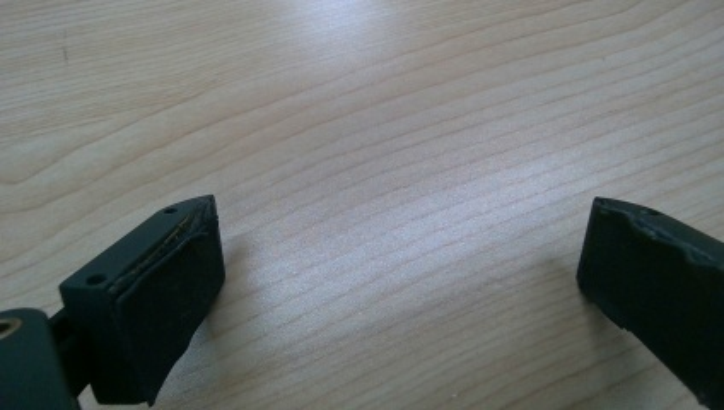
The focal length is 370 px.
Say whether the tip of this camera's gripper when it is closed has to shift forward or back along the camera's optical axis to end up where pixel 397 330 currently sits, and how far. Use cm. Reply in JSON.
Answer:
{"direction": "back", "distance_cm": 2.1}

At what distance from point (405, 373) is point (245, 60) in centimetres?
11.0

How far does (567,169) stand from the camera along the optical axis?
10.9 cm

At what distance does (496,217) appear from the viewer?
0.337 ft

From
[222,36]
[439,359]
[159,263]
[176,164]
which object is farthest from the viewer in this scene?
[222,36]

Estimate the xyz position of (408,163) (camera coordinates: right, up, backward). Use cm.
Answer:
(1.4, 1.3, -11.0)

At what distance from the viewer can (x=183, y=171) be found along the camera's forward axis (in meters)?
0.109

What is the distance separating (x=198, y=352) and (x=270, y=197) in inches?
1.71

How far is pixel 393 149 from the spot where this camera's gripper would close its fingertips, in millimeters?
19

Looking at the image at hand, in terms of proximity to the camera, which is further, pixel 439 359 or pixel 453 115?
pixel 453 115

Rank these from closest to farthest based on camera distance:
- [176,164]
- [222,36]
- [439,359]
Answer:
[439,359]
[176,164]
[222,36]

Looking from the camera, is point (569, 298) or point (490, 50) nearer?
point (569, 298)

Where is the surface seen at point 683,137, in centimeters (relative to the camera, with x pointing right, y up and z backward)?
(9.9, 2.1, -11.3)

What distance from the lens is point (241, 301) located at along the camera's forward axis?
0.094m

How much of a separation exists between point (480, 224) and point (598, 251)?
0.105 ft

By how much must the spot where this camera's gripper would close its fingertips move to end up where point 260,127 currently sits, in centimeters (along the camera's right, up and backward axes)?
(-4.2, 2.6, -0.4)

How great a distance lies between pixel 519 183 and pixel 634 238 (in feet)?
0.142

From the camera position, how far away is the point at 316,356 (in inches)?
3.49

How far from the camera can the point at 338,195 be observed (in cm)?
10.6

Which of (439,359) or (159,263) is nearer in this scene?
(159,263)

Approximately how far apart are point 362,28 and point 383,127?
0.143ft

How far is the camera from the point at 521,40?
13.0 cm

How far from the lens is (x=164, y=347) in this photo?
0.215ft

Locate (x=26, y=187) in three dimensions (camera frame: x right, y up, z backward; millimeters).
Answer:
(-98, 5, -108)

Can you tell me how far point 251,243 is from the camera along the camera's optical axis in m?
0.100

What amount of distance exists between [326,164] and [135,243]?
57mm

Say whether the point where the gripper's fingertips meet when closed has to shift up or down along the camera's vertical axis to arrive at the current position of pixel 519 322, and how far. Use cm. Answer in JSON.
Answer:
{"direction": "down", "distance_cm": 2.7}
